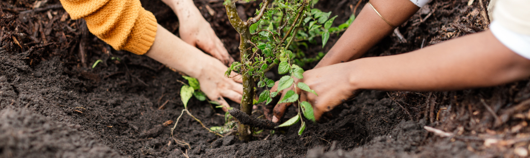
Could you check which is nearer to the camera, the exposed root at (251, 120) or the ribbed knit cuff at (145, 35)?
I'd say the exposed root.
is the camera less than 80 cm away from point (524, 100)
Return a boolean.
True
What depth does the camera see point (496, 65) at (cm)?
35.1 cm, roughly.
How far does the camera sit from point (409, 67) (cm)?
Approximately 39.2 cm.
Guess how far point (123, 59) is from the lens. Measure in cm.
Somewhere near 71.8 cm.
